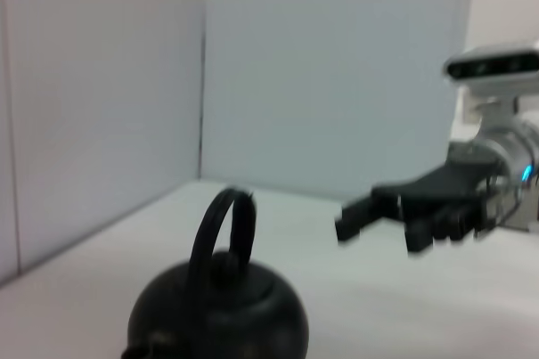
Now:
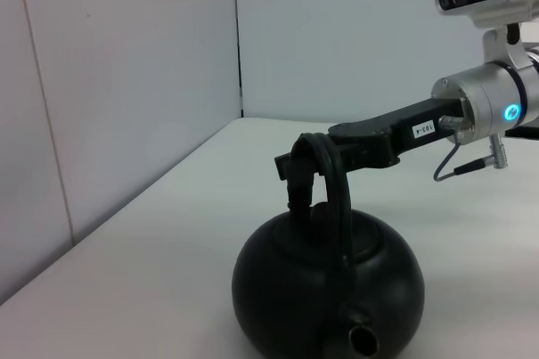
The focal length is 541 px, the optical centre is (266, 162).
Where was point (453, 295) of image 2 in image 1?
[367, 345]
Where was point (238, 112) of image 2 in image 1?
[194, 173]
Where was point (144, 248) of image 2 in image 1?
[86, 284]
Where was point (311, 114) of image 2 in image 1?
[264, 180]
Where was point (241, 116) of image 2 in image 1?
[198, 177]
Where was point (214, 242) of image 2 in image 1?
hidden
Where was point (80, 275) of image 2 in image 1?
[20, 302]
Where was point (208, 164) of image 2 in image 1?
[160, 215]
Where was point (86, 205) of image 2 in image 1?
[36, 239]
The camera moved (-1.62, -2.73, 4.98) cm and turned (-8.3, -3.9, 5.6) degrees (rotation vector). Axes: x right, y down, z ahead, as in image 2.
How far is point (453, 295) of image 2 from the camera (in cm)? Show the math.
In image 1: (367, 345)
Lens distortion: small
Without the rotation = (367, 345) rotated by (8.3, 3.9, -5.6) degrees = (415, 251)
Parallax in y = 251 − 295 = -44 px
Pixels from centre = 251 − 162 = 89 px
Depth = (focal length × move down − pixels from centre × move ahead) ÷ parallax = (541 × (-2.73) − 89 × 4.98) ÷ (-44) = (-1476.93 − 443.22) ÷ (-44) = -1920.15 ÷ (-44) = 43.6 cm
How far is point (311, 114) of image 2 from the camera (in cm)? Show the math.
In image 1: (264, 180)
Lens distortion: small
Without the rotation = (264, 180) rotated by (8.3, 3.9, -5.6) degrees = (299, 100)
Parallax in y = 100 − 114 = -14 px
Pixels from centre = 100 − 162 = -62 px
Depth = (focal length × move down − pixels from centre × move ahead) ÷ parallax = (541 × (-2.73) − (-62) × 4.98) ÷ (-14) = (-1476.93 − (-308.76)) ÷ (-14) = -1168.17 ÷ (-14) = 83.4 cm
